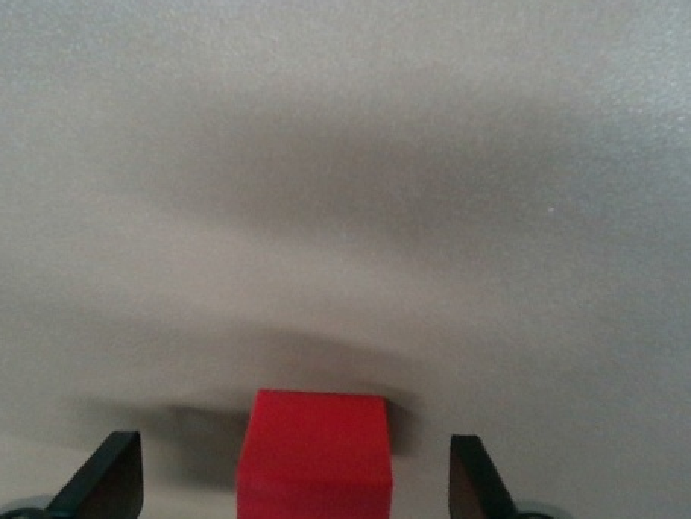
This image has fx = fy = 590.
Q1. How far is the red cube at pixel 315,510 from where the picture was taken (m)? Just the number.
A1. 0.130

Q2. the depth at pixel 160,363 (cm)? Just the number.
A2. 15.5

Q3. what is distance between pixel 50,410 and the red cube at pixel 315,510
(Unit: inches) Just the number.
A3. 3.2

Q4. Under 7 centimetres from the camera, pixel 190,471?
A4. no

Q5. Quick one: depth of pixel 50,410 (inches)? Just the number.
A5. 6.3

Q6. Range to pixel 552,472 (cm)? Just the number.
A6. 16.6

